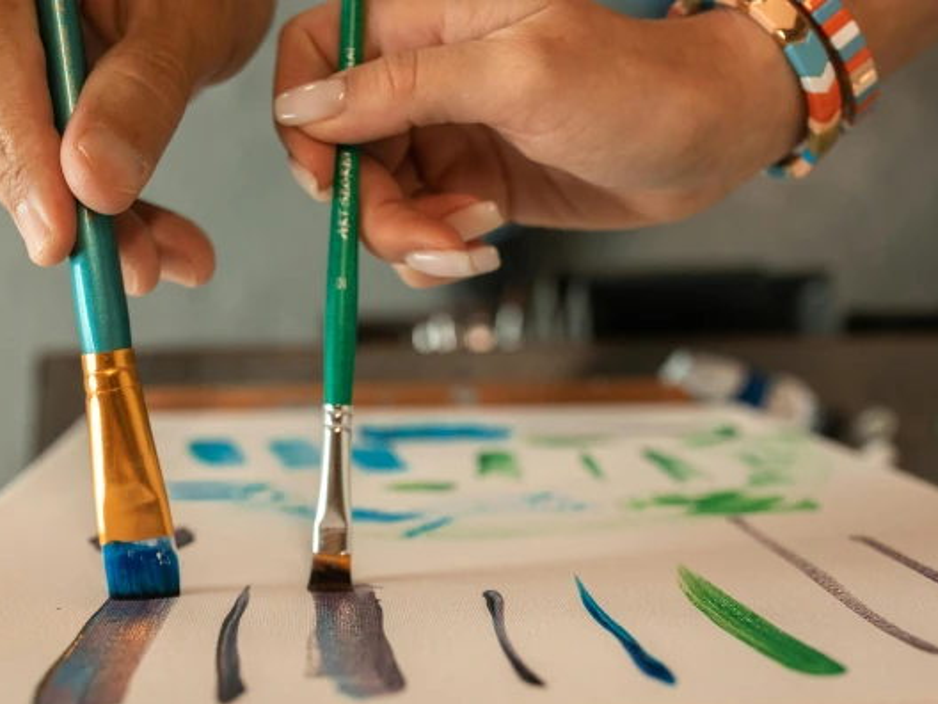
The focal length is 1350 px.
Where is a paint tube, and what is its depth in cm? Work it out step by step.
Position in the image: (741, 386)
Opposite edges: (663, 363), (821, 409)
Apparent size = √((821 − 663)² + (409 − 363)²) = 165 px
Real size ≈ 8.5 cm
Depth = focal length × real size ÷ apparent size = 1350 × 8.5 ÷ 165 = 69.5 cm
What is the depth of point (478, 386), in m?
0.72
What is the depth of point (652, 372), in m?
0.75
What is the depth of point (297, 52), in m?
0.44
